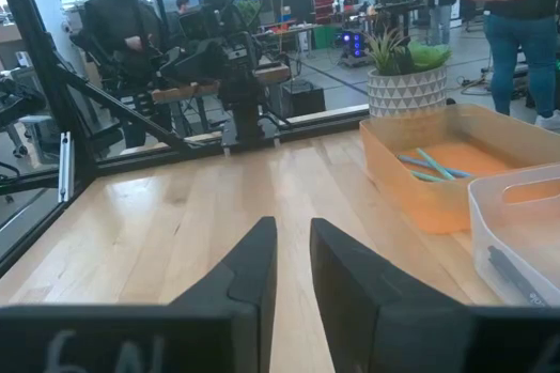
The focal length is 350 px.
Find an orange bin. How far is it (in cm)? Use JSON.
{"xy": [477, 141], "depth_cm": 56.4}
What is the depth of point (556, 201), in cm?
36.4
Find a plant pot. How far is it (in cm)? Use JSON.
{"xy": [413, 91], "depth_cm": 58.5}
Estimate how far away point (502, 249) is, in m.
0.28
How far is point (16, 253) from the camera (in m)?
0.51
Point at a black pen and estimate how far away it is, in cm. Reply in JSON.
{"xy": [501, 262], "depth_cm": 28.5}
